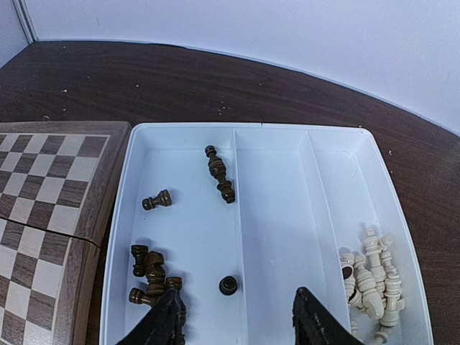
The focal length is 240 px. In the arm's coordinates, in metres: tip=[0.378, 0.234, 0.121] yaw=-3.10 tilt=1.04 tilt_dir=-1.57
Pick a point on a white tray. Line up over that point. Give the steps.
White tray: at (312, 183)
Spot straight below the gripper: (230, 312)
Gap right in the picture ≈ 0.085 m
Gap up in the picture ≈ 0.122 m
Picture right, in the arm's axes = (cos(yaw), sin(yaw)) = (cos(-3.10), sin(-3.10)) = (-0.999, -0.042)
Picture up, in the arm's axes = (-sin(yaw), cos(yaw)) = (0.042, -0.999)
Move = gap right × picture right + gap up × picture up = 0.085 × (-0.999, -0.042) + 0.122 × (0.042, -0.999) = (-0.080, -0.125) m
Goal = tip + move = (0.378, 0.234) + (-0.080, -0.125) = (0.298, 0.109) m
Length of the move = √((-0.080)² + (-0.125)²) = 0.148 m
Lined up already (within 0.02 m)? 0.148 ≥ 0.02, so no
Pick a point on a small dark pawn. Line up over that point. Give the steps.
Small dark pawn: at (162, 199)
Spot straight below the gripper: (230, 312)
Gap right in the picture ≈ -0.063 m
Gap up in the picture ≈ 0.099 m
Picture right, in the arm's axes = (cos(yaw), sin(yaw)) = (cos(-3.10), sin(-3.10)) = (-0.999, -0.042)
Picture up, in the arm's axes = (-sin(yaw), cos(yaw)) = (0.042, -0.999)
Move = gap right × picture right + gap up × picture up = -0.063 × (-0.999, -0.042) + 0.099 × (0.042, -0.999) = (0.067, -0.096) m
Goal = tip + move = (0.378, 0.234) + (0.067, -0.096) = (0.445, 0.138) m
Length of the move = √(0.067² + (-0.096)²) = 0.117 m
Lined up already (within 0.02 m)? 0.117 ≥ 0.02, so no
